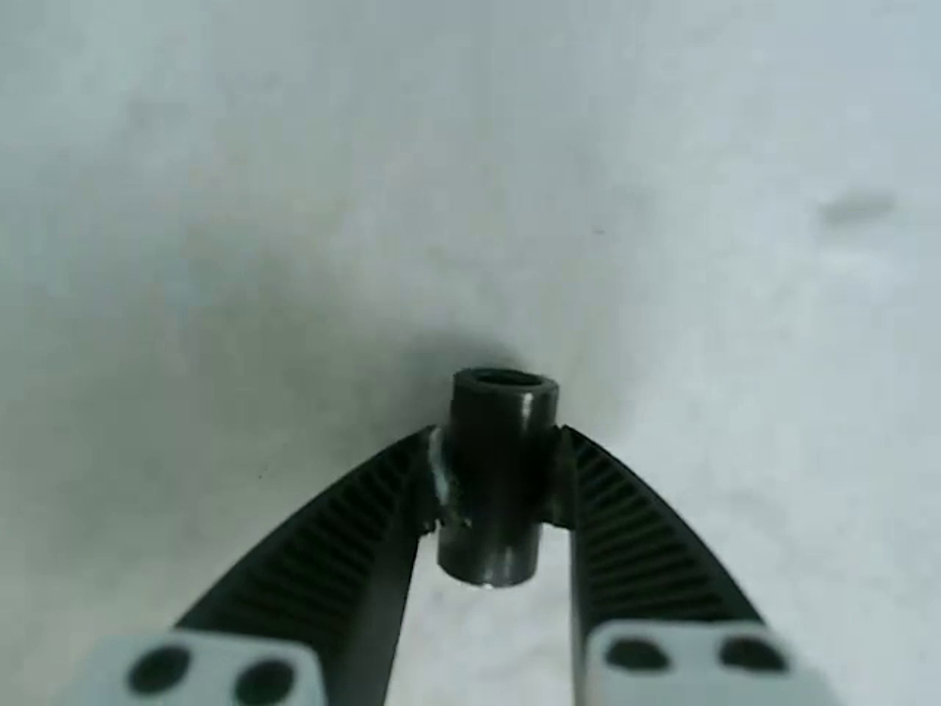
The sleeve, length end to end in inches?
around 1.7 inches
Could you tell me the width of the sleeve in inches?
around 0.9 inches
How far off is the sleeve from whoever took this picture in inches?
around 4.9 inches
